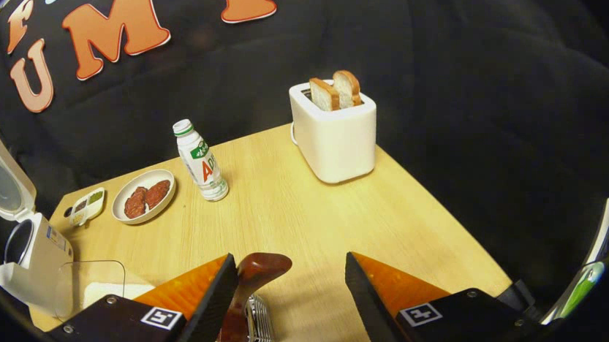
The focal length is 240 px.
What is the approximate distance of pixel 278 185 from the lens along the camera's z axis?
1.615 feet

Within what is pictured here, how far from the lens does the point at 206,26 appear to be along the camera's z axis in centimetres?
50.3

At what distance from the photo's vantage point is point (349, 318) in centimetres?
24.6

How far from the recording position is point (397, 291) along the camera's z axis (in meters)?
0.097

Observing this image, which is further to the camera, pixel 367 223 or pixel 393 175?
pixel 393 175

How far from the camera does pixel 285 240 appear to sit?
0.374m

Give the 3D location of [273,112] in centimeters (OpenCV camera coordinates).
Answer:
(-10.2, -21.6, 74.3)

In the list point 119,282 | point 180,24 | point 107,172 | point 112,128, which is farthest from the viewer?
point 107,172

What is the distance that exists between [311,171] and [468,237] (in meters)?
0.351

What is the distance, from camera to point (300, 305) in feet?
0.898

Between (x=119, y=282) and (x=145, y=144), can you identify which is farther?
(x=145, y=144)

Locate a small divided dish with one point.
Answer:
(85, 207)

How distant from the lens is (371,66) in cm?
68.9

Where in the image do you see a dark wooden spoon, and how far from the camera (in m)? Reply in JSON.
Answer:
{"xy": [250, 283], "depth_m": 0.141}

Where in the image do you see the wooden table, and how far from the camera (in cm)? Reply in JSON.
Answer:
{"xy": [330, 231], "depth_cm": 37.5}

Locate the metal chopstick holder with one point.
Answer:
(256, 329)

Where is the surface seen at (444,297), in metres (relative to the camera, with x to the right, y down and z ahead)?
(0.064, 0.065, 0.077)

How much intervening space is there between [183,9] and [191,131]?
17.87 inches

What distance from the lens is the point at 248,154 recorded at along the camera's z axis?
613mm

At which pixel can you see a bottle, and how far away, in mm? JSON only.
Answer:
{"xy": [202, 161], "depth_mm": 422}

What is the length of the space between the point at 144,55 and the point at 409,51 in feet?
2.847

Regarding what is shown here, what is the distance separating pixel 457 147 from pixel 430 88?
9.05 inches

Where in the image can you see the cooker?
[37,253]
